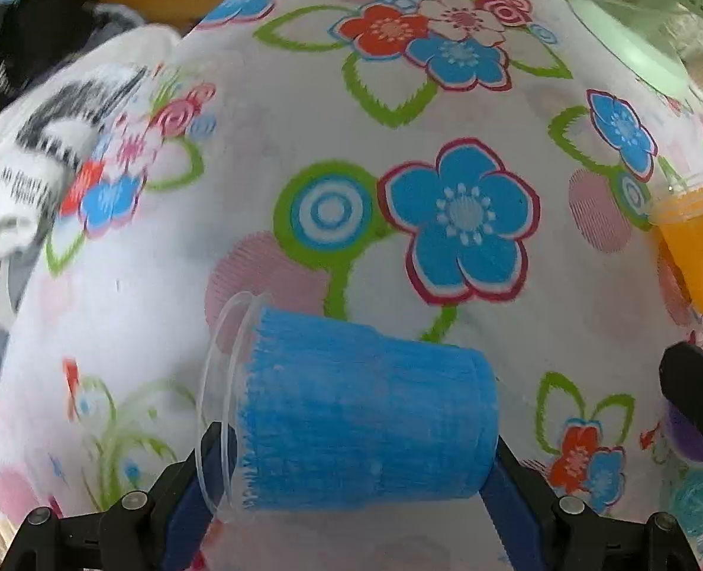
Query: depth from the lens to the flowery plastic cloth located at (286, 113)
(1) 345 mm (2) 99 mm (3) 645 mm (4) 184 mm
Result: (4) 184 mm
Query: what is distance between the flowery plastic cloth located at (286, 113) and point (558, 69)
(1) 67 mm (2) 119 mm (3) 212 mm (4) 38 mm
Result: (3) 212 mm
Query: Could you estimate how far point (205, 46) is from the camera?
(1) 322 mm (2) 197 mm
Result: (2) 197 mm
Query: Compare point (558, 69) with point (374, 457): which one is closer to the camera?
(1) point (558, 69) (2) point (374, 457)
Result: (2) point (374, 457)
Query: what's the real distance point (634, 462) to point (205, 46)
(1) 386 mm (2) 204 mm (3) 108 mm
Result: (1) 386 mm
